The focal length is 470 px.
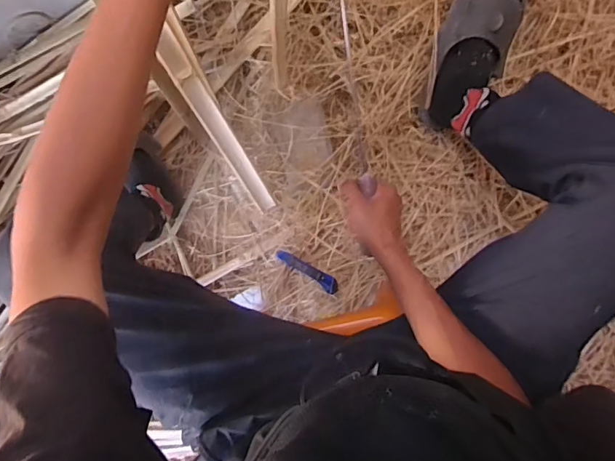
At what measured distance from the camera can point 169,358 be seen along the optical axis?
1.779ft

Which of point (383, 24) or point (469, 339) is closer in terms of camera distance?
point (469, 339)

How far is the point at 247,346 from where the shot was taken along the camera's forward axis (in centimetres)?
59.3

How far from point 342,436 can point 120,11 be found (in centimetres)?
35.2

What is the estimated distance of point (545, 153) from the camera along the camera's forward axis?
0.622 m

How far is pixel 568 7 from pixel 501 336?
66.5cm

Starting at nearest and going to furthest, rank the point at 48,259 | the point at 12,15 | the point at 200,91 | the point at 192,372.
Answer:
the point at 48,259 < the point at 192,372 < the point at 200,91 < the point at 12,15

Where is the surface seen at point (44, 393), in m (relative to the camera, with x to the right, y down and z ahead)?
(-0.160, 0.099, 0.285)

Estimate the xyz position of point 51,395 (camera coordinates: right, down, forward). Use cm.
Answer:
(-15.6, 10.1, 28.5)

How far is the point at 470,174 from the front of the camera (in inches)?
36.63

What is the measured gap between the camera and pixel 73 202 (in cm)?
35.0

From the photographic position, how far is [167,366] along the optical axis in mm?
541

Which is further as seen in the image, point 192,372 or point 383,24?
point 383,24

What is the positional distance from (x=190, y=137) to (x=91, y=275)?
2.209 ft

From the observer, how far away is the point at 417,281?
609 millimetres

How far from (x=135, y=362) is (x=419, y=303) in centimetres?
34.4

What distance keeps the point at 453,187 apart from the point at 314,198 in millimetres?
275

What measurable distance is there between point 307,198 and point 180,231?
28.6 centimetres

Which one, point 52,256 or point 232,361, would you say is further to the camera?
point 232,361

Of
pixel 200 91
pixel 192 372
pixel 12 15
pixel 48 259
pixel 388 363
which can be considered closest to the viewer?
pixel 48 259

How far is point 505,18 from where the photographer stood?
2.672 feet

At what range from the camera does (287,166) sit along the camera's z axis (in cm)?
93.3

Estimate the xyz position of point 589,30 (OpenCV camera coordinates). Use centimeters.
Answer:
(52.3, -37.0, 88.8)
